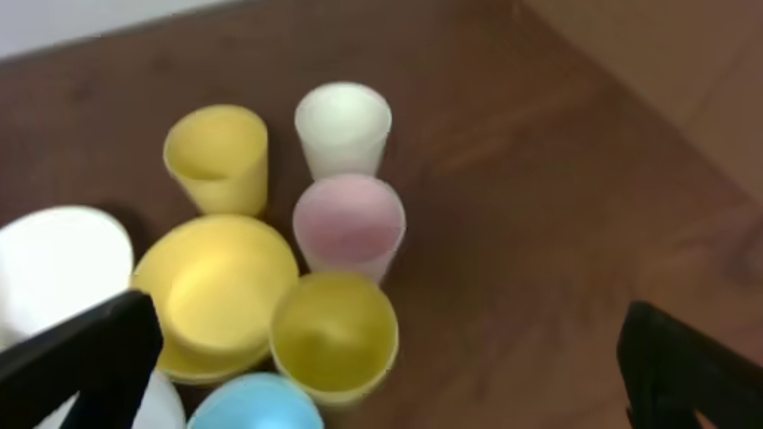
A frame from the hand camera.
Suppose the yellow plastic cup at column 215, row 141 gets nudged to the right in the picture; would it end up more centred?
a) no b) yes
Answer: b
If the pink cup at column 348, row 213 were pushed straight away from the yellow plastic cup at column 215, row 141, which way would it move from the camera's view, left or right?
a) right b) left
Answer: a
Measured horizontally, which side edge of the photo is a longer distance from the white bowl at column 48, row 267: right or left?
a) right b) left
Answer: a
From which side should air be blown at the light blue cup at column 259, row 401 to move it away from the photo's middle, right or left?
a) left b) right
Answer: b
